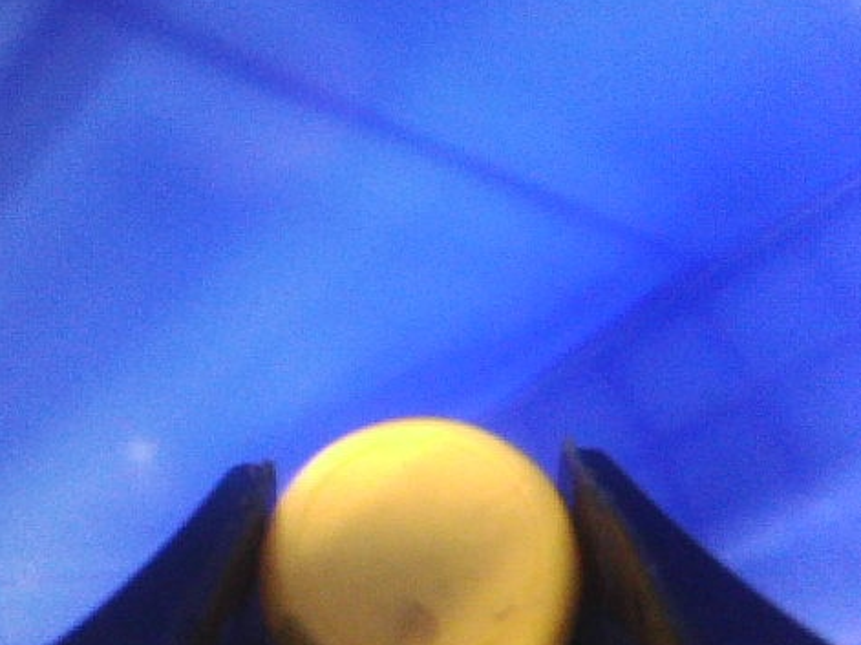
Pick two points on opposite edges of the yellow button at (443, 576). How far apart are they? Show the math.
Real size ≈ 3.5 cm
Edge pixels: (262, 576), (578, 576)
Apparent size = 578 - 262 = 316 px
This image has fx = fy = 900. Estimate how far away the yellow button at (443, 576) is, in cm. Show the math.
Depth = focal length * real size / apparent size = 900 * 3.5 / 316 = 10.0 cm
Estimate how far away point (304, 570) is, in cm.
10.0
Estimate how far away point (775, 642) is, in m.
0.07
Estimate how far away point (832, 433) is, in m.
0.15
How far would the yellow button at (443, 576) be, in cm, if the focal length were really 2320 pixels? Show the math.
Depth = focal length * real size / apparent size = 2320 * 3.5 / 316 = 25.7 cm
